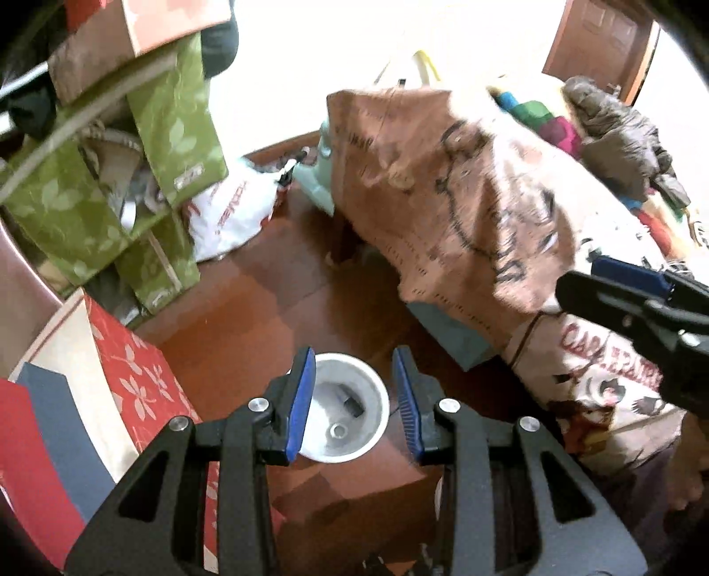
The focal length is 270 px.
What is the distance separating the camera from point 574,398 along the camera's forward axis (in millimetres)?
265

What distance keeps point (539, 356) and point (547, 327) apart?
0.049m

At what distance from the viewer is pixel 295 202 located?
884 mm

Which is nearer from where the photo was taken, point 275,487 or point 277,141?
point 275,487

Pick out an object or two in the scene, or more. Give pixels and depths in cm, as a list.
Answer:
- green boxes [177, 133]: 30.9 cm

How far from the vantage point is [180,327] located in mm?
609

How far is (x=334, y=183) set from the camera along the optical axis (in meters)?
0.519

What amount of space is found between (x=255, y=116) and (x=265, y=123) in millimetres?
56

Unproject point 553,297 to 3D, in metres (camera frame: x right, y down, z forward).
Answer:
(0.251, 0.014, 0.279)

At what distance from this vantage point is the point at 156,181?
1.128ft

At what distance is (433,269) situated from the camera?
0.336 meters

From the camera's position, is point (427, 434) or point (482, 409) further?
point (482, 409)

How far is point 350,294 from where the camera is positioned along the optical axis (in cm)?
72.5

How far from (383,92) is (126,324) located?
32.42 inches

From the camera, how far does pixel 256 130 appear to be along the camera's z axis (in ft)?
2.798

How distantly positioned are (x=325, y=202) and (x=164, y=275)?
469mm

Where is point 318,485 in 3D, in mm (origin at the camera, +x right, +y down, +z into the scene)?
(-79, 432, 470)

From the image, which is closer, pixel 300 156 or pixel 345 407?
pixel 345 407
